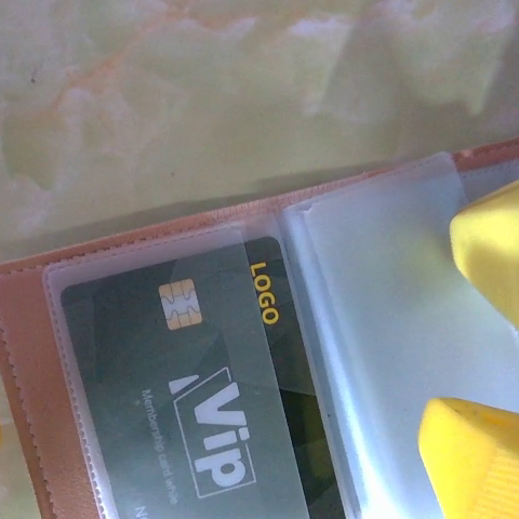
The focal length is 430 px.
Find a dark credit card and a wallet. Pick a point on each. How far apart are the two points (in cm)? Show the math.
Dark credit card: at (187, 345), depth ~ 10.4 cm
Wallet: at (240, 361), depth ~ 10.5 cm
Difference across the image ~ 1.4 cm
Depth difference = 10.5 - 10.4 = 0.1 cm
Distance = sqrt(difference across the image**2 + depth difference**2) = sqrt(1.4**2 + 0.1**2) = 1.4 cm
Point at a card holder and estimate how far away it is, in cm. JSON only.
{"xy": [20, 291], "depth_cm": 11.0}
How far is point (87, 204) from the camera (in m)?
0.111
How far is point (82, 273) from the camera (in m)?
0.106
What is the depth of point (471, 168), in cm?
11.4
